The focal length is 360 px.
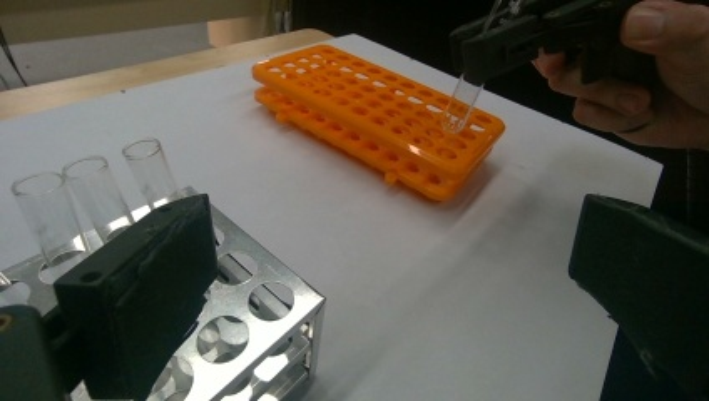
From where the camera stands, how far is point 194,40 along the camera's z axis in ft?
7.037

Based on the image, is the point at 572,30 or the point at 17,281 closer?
the point at 17,281

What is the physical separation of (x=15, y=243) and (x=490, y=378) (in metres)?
0.316

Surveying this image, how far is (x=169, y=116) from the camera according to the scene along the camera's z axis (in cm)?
37.3

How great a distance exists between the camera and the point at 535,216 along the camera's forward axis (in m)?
0.335

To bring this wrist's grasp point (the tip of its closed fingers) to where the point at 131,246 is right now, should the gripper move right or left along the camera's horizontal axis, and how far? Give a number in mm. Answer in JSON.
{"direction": "left", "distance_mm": 50}

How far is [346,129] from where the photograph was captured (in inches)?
13.98

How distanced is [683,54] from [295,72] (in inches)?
12.06

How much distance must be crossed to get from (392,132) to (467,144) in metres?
0.068

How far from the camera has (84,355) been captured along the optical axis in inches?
2.23

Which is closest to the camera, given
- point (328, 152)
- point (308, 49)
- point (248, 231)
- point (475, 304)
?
point (475, 304)

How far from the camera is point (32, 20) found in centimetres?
117.9

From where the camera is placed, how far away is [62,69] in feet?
5.557

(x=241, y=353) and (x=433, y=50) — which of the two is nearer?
(x=241, y=353)

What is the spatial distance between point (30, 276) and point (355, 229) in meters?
0.197

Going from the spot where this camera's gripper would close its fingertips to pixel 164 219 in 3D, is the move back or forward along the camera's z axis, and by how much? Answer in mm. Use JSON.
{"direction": "back", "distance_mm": 37}

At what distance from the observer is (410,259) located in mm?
276

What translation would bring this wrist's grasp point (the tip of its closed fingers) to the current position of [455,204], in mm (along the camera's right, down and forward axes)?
(82, 2, 220)

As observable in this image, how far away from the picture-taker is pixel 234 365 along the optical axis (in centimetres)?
13.0

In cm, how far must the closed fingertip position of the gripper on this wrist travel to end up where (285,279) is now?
7.1

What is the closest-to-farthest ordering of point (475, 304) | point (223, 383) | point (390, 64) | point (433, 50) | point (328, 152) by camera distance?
point (223, 383)
point (475, 304)
point (328, 152)
point (390, 64)
point (433, 50)

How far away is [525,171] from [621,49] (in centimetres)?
18.4

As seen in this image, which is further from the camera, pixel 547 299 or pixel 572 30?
pixel 547 299

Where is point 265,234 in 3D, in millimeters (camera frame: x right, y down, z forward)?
(-68, 26, 275)

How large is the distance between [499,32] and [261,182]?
0.705ft

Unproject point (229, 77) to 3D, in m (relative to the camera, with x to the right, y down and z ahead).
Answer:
(-0.156, -0.154, 0.452)

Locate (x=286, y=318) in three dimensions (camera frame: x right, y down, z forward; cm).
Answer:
(-2.8, 4.8, 14.8)
